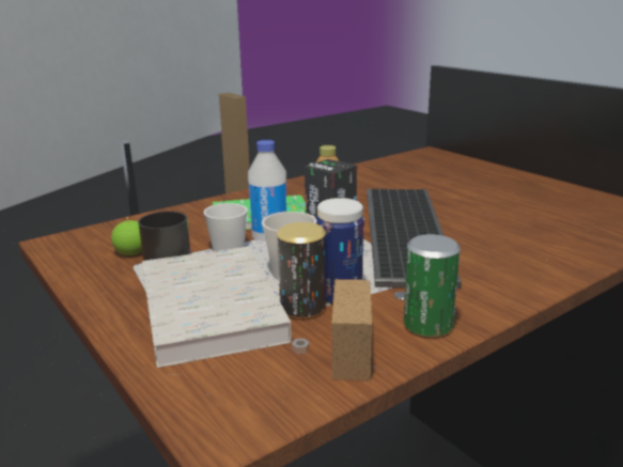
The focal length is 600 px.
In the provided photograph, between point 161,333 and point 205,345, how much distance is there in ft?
0.185

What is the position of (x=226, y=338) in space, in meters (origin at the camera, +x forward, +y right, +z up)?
(0.746, -0.107, -0.131)

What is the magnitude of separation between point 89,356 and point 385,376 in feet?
6.473

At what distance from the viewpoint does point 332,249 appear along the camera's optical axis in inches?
32.64

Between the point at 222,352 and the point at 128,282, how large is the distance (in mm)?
267

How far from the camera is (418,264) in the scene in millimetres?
747

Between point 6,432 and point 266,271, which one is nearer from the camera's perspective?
point 266,271

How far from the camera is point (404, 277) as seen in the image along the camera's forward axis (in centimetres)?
91.3

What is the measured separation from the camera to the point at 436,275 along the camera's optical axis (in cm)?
74.3

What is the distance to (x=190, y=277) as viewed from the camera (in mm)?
883

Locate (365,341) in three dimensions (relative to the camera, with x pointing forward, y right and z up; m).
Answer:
(0.679, 0.062, -0.122)

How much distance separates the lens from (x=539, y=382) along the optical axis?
157.3cm

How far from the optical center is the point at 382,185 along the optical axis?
1.370 m

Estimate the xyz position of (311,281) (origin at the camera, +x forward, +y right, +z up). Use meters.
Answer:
(0.806, 0.000, -0.065)

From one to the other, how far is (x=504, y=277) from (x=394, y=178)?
1.720 ft

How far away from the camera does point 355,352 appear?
2.248 feet

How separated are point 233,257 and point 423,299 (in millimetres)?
328

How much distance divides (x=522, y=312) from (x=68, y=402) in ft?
5.911

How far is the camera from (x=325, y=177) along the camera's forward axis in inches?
41.52
